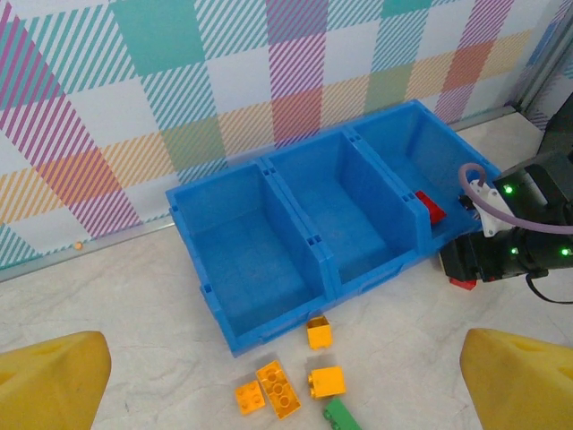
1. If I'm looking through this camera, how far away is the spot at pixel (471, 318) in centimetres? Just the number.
50.7
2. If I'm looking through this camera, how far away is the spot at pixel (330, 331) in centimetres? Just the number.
50.2
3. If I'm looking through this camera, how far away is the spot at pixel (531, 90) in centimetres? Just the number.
76.3
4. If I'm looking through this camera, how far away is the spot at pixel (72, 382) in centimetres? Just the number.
7.8
